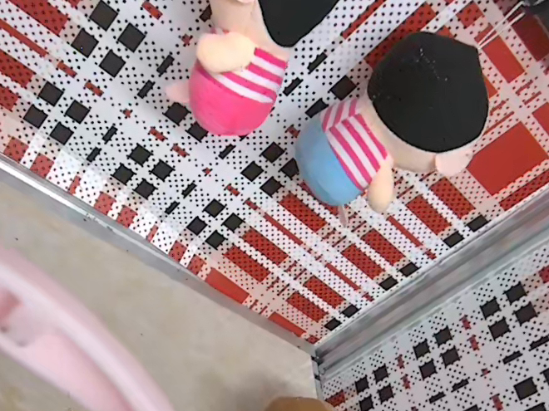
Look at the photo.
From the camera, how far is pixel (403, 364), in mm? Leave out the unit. 754
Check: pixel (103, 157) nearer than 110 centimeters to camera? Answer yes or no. yes
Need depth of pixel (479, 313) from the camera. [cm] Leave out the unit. 71.6
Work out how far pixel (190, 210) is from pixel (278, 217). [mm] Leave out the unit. 108
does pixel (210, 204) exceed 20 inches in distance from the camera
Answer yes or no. yes
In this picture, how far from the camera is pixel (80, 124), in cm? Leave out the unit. 60.0
